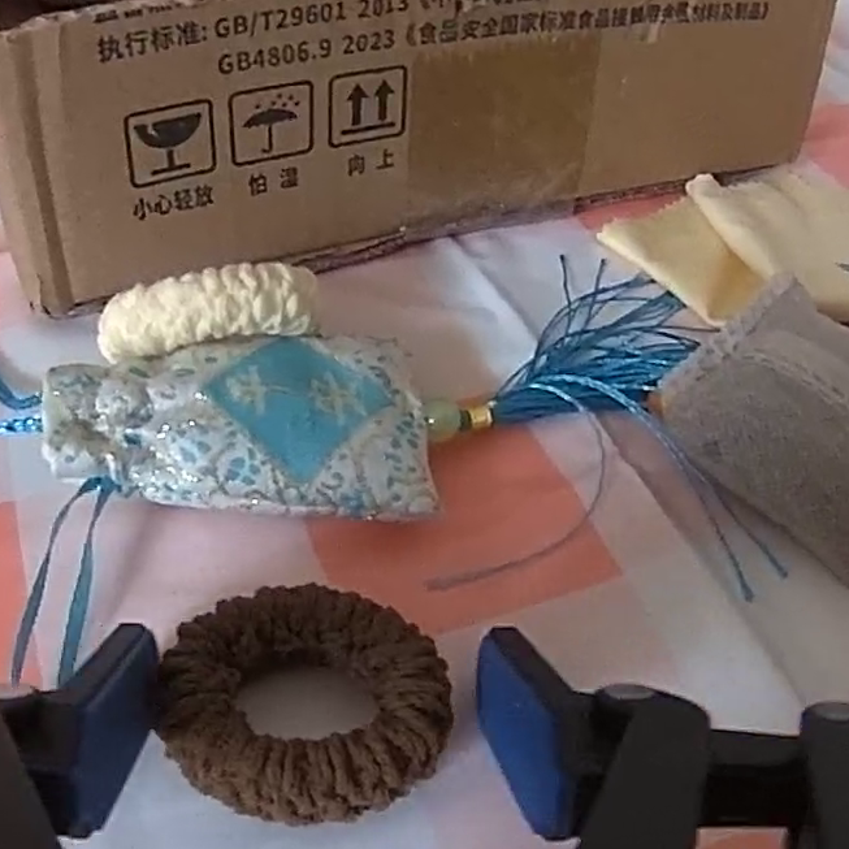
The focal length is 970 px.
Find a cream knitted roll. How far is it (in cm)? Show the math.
Pixel: (209, 310)
Opposite edges: (98, 327), (316, 292)
Size in pixels = sqrt((316 - 98)**2 + (327 - 292)**2) = 221 px
Physical size ~ 4.6 cm
Distance from the camera = focal length * physical size / size in pixels = 970 * 4.6 / 221 = 20.2 cm
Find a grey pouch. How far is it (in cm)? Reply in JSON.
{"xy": [847, 444], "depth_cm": 17.6}
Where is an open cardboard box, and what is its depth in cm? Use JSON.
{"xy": [411, 92], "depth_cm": 22.6}
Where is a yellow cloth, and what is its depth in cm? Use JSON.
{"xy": [814, 255], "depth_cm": 25.3}
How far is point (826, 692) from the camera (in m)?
0.160
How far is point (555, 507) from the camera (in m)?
0.194
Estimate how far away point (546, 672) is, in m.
0.120
